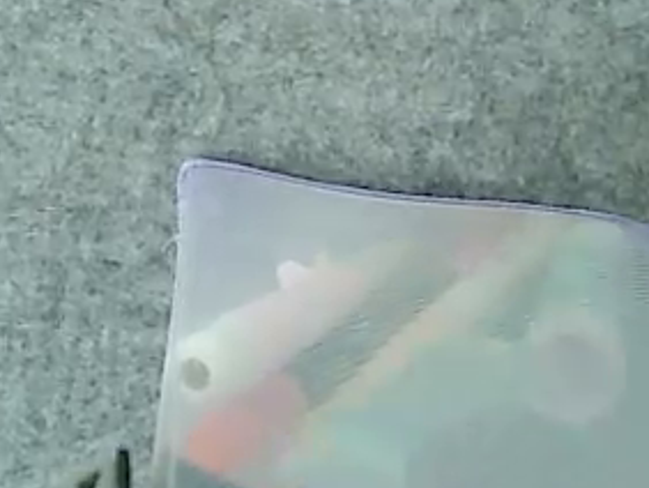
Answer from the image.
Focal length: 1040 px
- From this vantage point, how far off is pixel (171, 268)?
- about 28.0 cm
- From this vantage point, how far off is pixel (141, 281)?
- about 28.0 cm
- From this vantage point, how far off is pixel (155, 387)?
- about 26.7 cm
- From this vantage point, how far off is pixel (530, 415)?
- about 26.3 cm
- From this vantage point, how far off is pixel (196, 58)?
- about 29.5 cm
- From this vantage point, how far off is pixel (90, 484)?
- about 12.1 cm
